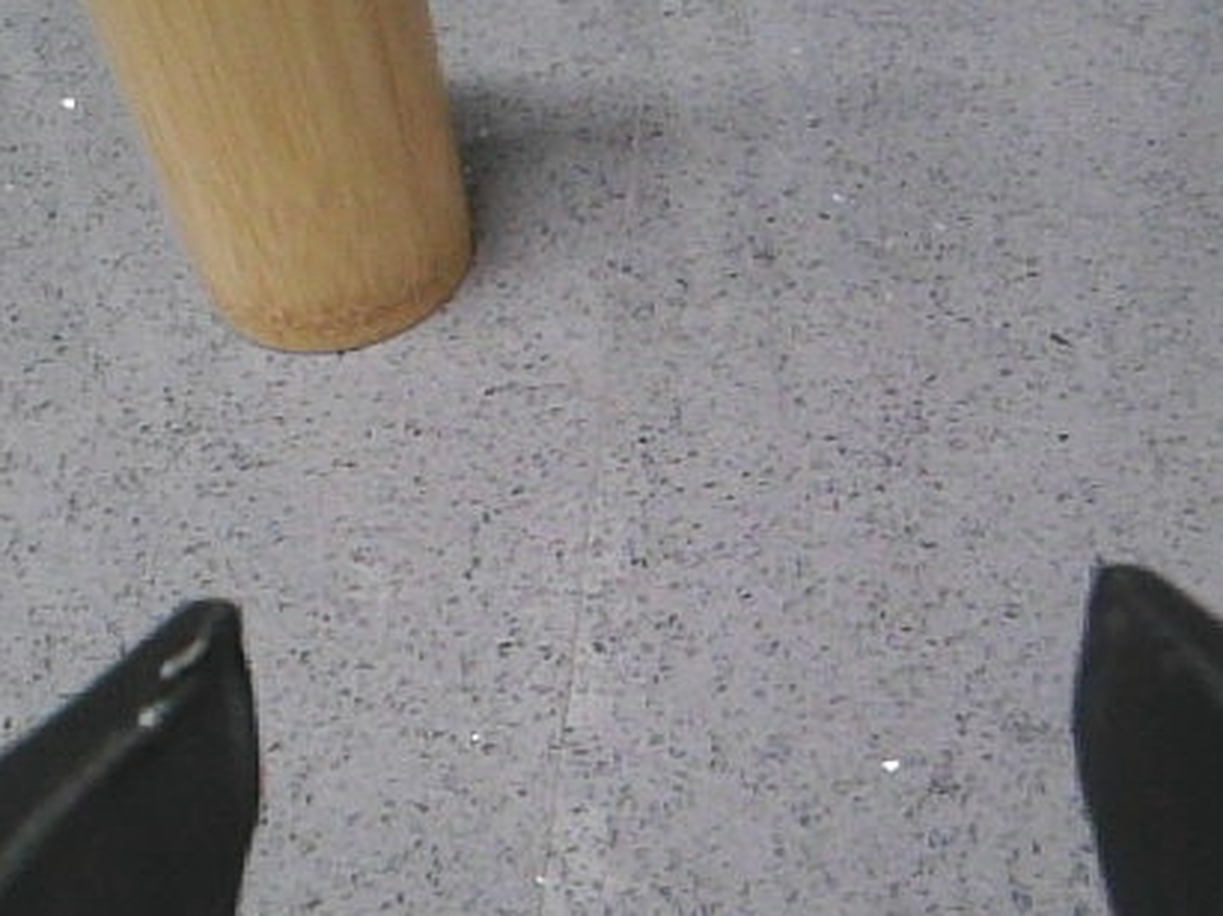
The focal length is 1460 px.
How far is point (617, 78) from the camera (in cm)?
48.5
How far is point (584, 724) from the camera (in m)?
0.328
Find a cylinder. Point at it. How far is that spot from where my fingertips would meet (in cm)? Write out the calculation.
Where the fingertips would meet: pixel (692, 694), depth ~ 11.7 cm
Cylinder: pixel (278, 63), depth ~ 33.0 cm
Forward = object depth - fingertip depth = 33.0 - 11.7 = 21.3 cm
Right of the fingertips ~ -8.8 cm
Down from the fingertips ~ -8.3 cm
Straight-line distance = sqrt(forward**2 + right**2 + down**2) = sqrt(21.3**2 + (-8.8)**2 + (-8.3)**2) = 24.5 cm
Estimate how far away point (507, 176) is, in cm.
45.4
